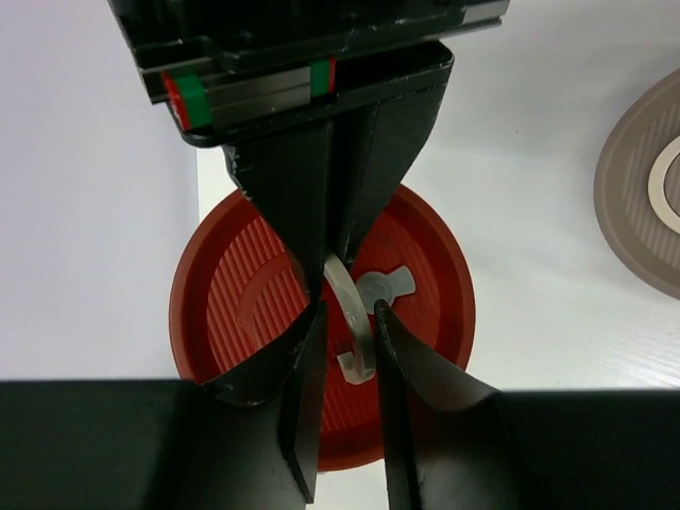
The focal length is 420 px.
Operator: What's the z-distance of the red lid near (245, 288) from the camera (metres)?
Robot: about 0.162 m
Operator: Estimate the distance between the camera and the surface at (364, 194). Measure in metres.
Robot: about 0.113 m
Operator: Check the photo: how much farther is the surface at (143, 145) than the surface at (482, 320) (metres)?
Robot: about 0.188 m
Operator: Estimate depth: the surface at (175, 385). Measure in metres.
Robot: about 0.034 m
Operator: Tell me how far into the scene the surface at (284, 115) sits, measured from the camera. Measure in metres.
Robot: about 0.080 m
